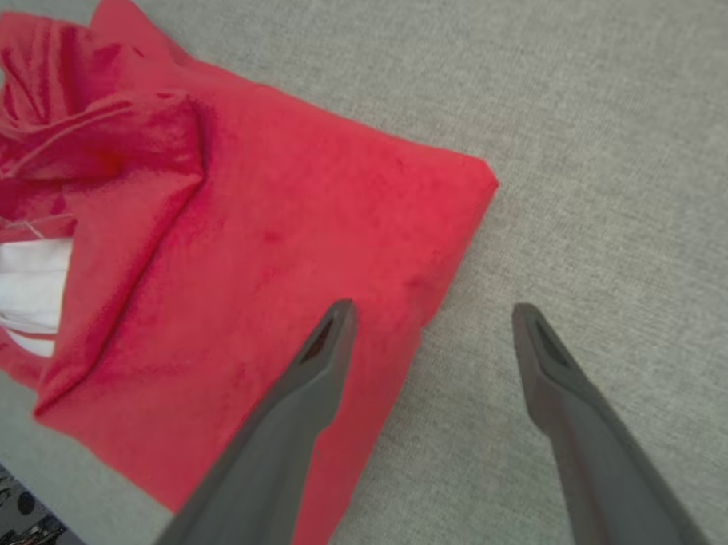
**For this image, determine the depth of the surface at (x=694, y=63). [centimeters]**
About 13.3 centimeters.

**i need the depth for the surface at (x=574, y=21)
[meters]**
About 0.148 meters.

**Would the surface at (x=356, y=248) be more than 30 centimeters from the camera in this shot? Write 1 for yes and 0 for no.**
0

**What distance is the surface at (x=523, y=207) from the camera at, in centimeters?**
About 14.1 centimeters.

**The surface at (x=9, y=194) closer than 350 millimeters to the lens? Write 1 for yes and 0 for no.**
1

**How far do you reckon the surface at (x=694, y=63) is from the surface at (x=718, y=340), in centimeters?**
About 10.5 centimeters.

